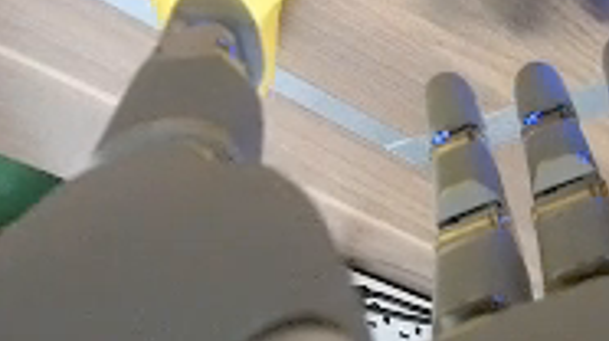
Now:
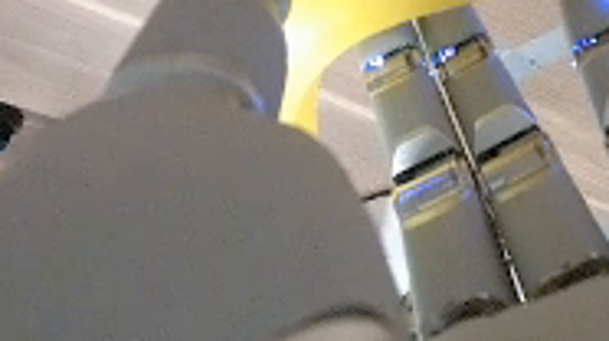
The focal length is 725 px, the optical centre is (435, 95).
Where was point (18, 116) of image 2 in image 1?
out of view
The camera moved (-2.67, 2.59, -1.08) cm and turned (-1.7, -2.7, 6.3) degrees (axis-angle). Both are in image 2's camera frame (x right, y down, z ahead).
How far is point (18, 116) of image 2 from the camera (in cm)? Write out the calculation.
Match in image 1: out of view, so can't triangulate
Estimated depth ≈ 62.7 cm
